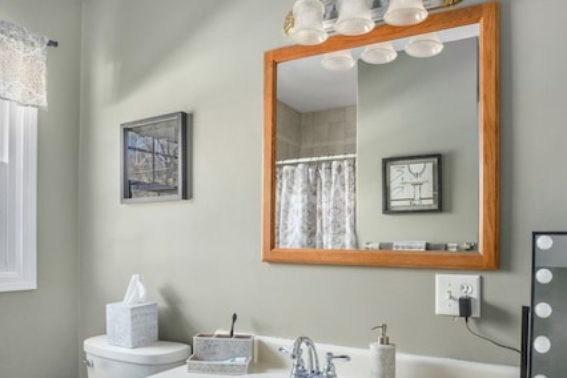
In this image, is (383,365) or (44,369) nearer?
(383,365)

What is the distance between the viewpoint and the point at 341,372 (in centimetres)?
142

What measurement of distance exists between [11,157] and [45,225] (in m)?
0.32

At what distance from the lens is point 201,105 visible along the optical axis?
184cm

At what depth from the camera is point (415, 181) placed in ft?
4.56

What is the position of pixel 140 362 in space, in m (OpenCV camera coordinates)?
(-0.52, 0.63, 1.61)

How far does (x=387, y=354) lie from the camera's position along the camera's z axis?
49.1 inches

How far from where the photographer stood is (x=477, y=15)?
53.2 inches

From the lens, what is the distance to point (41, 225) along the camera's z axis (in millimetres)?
1991

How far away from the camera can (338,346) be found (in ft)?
4.76

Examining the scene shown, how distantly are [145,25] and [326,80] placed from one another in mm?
940

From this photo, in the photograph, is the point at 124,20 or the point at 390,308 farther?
the point at 124,20

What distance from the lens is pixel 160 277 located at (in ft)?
6.16

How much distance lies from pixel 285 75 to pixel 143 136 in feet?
2.35

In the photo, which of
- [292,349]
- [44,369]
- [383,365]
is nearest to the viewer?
[383,365]

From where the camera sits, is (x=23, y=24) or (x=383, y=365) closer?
(x=383, y=365)

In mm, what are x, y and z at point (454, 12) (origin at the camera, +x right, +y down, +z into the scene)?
(492, -504, 1384)

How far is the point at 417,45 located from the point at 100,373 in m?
1.61

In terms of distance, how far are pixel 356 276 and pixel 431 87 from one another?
24.3 inches

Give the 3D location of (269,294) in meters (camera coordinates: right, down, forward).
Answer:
(-0.05, 0.38, 1.61)

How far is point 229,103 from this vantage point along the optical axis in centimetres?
177

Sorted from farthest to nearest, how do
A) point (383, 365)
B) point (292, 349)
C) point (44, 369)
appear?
point (44, 369), point (292, 349), point (383, 365)

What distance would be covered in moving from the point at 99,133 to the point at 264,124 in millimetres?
920
